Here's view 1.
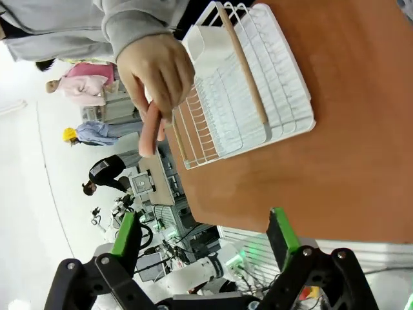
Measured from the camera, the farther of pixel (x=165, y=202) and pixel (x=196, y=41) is pixel (x=165, y=202).
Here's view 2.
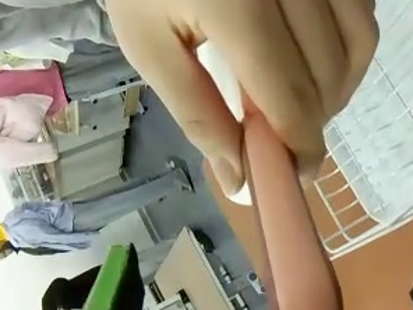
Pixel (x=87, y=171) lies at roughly 5.00 metres from the camera.
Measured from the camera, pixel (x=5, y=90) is 2.56 metres away.
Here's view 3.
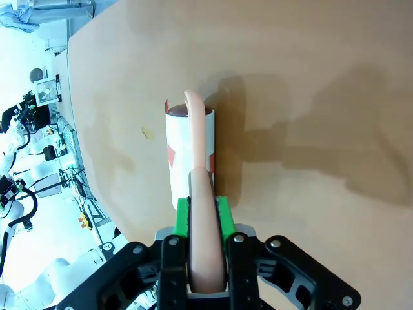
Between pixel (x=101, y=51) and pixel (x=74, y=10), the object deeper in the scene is pixel (x=74, y=10).
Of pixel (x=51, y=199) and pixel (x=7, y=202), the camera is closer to pixel (x=7, y=202).
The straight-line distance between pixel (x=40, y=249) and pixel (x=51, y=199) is 0.72 metres.
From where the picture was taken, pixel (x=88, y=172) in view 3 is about 0.79 metres away.
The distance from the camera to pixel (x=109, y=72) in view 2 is 3.00 metres.
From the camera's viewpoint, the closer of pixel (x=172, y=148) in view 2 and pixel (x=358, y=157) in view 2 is pixel (x=358, y=157) in view 2.
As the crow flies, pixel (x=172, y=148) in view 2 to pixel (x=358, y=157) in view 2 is 3.38 metres.
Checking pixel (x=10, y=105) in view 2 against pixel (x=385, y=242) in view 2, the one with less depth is pixel (x=385, y=242) in view 2.
